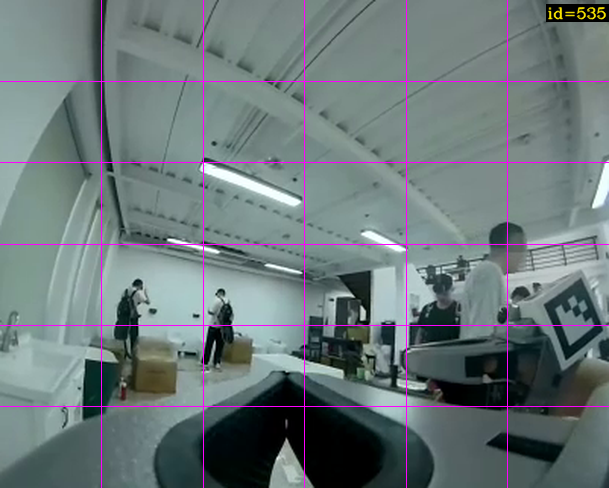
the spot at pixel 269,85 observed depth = 1.58 meters
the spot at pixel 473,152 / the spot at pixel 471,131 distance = 0.34 meters
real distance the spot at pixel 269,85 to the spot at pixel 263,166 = 0.71 meters
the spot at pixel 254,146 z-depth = 2.31 meters
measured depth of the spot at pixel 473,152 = 2.09 meters
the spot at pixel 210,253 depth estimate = 5.02 meters
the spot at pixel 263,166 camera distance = 2.07 meters
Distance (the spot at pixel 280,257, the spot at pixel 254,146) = 3.48 meters
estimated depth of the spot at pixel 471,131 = 1.84 meters
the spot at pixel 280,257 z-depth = 5.50 meters
